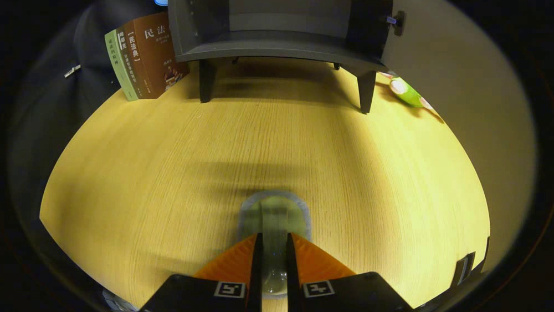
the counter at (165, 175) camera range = 22 centimeters
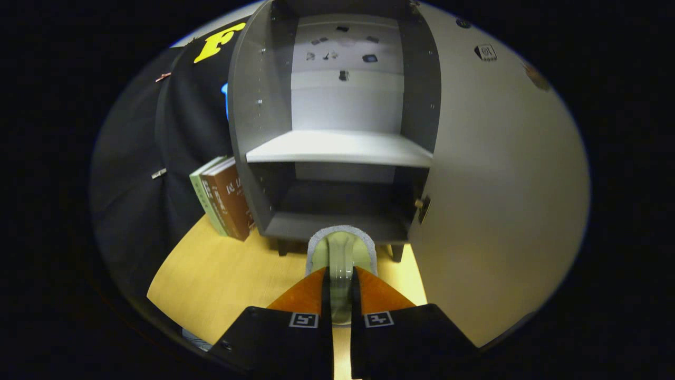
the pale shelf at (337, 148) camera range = 30 centimeters
